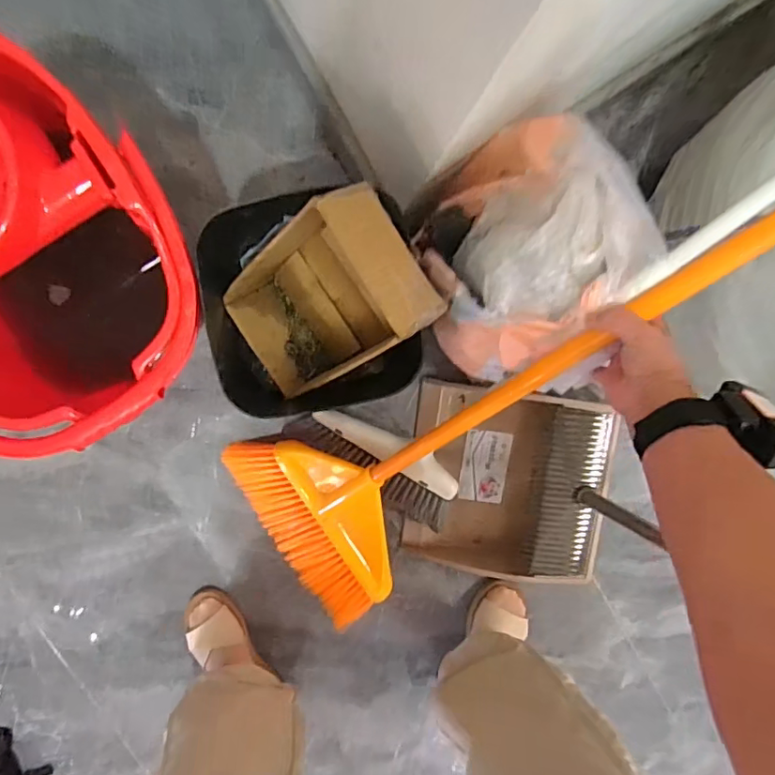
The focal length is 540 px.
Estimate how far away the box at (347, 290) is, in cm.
56.4
